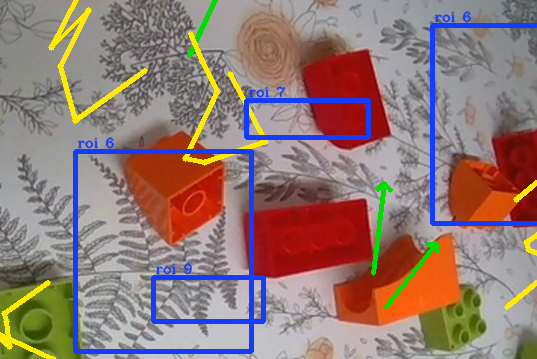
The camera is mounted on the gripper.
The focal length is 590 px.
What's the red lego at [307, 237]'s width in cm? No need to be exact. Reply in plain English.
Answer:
The red lego at [307, 237] is roughly 3 cm across.
